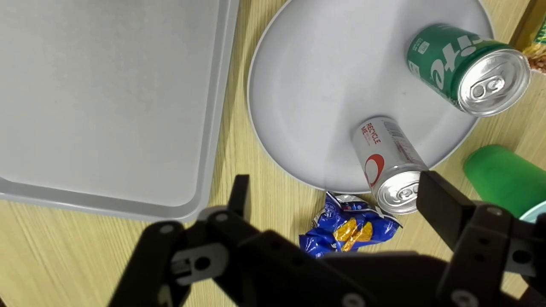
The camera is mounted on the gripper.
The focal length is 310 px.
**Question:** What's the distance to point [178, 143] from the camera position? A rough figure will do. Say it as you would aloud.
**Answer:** thirty-eight centimetres

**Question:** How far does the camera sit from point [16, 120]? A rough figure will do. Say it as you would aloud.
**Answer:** thirty-six centimetres

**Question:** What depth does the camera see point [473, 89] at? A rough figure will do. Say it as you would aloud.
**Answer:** twenty-four centimetres

